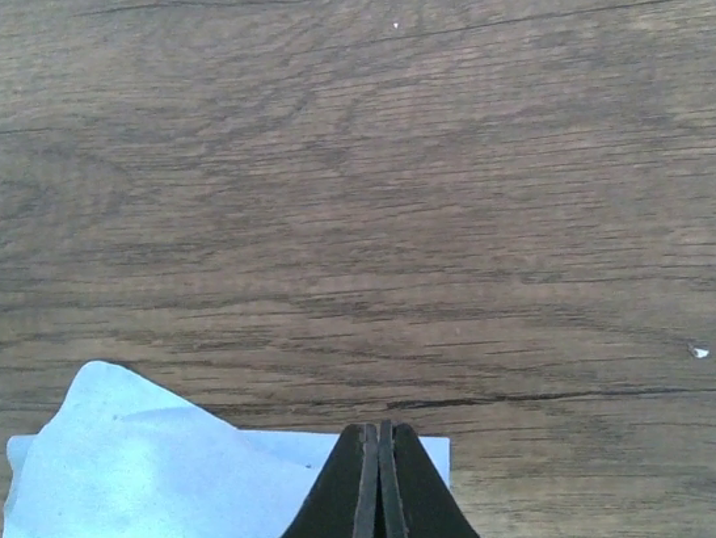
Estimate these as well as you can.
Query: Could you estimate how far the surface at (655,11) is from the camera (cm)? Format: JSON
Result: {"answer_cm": 14.6}
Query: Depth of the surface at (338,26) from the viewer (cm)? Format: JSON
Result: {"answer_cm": 16.7}
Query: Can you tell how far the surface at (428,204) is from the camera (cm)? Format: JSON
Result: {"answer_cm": 15.0}
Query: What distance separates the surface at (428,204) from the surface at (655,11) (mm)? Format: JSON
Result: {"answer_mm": 87}
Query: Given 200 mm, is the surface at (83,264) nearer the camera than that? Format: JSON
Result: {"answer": true}
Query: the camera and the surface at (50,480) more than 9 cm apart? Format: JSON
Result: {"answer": true}
